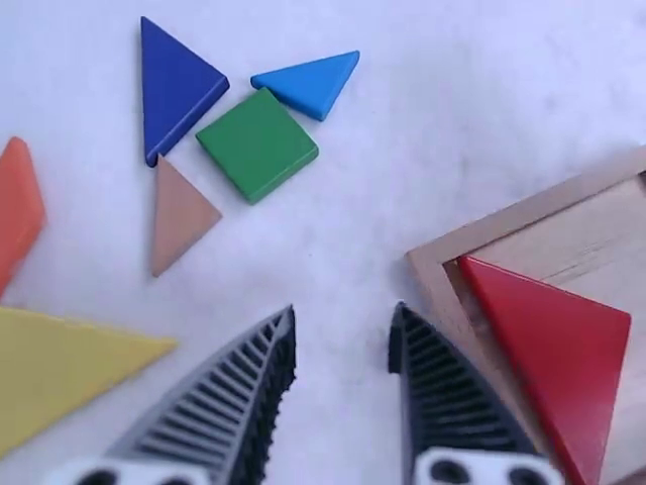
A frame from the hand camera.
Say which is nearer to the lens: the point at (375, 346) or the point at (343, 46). point at (375, 346)
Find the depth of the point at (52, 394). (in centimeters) 16
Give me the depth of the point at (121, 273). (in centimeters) 18
